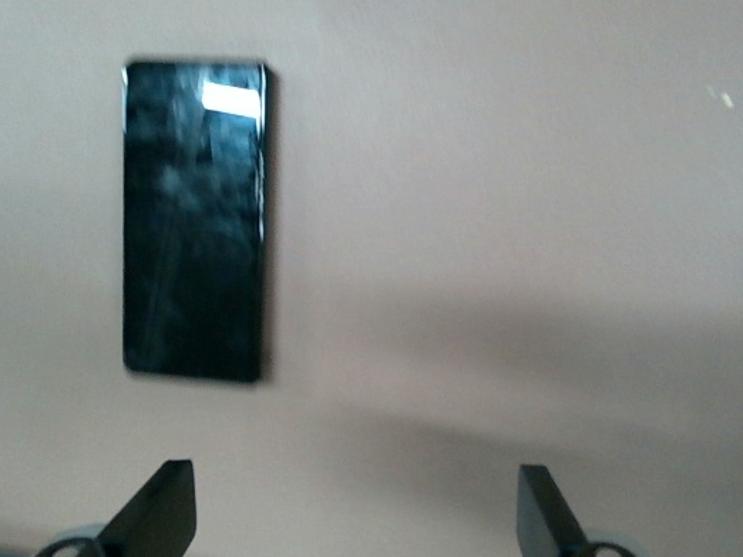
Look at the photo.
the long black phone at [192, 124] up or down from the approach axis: up
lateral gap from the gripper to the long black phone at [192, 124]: 9 centimetres to the left
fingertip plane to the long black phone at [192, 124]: 12 centimetres
